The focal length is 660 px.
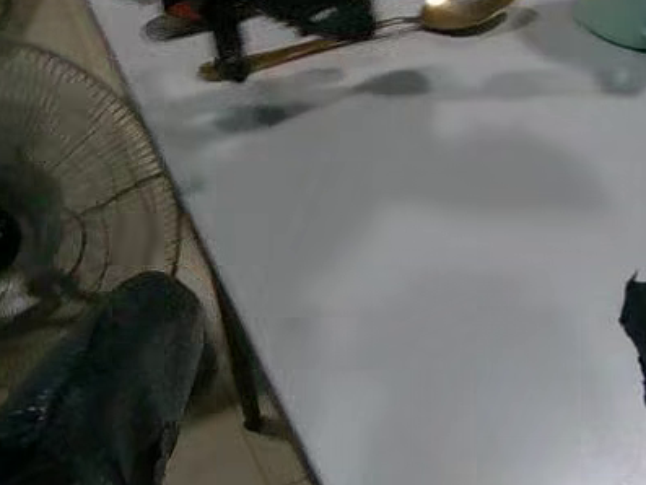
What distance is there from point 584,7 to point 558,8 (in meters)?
0.022

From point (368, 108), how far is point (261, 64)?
0.068 meters

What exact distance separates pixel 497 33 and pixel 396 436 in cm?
25.3

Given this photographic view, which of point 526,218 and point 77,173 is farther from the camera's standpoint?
point 77,173

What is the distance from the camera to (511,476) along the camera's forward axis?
0.625 feet

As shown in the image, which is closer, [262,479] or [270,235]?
[270,235]

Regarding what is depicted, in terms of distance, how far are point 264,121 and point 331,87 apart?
0.139 ft

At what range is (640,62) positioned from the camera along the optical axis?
339 mm

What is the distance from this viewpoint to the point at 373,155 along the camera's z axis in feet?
0.976

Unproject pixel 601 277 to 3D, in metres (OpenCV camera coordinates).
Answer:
(0.103, 0.013, 0.238)

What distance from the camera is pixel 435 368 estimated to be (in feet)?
0.712

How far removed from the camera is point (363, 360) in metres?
0.222

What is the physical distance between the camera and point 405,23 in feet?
1.236

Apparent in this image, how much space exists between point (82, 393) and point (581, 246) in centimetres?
21.9

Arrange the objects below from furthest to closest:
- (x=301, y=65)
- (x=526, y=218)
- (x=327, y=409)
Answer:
(x=301, y=65)
(x=526, y=218)
(x=327, y=409)

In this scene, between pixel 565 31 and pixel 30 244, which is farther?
pixel 30 244

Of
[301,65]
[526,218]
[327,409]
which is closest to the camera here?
[327,409]

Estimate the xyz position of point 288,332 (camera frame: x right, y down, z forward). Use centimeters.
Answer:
(-1.2, 3.1, 23.1)

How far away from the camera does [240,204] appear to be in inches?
10.98

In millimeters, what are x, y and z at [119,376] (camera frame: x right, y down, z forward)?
(-22, 15, 75)

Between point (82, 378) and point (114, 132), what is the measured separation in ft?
2.579

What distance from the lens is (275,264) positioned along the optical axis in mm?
255

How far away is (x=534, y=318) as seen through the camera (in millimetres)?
228
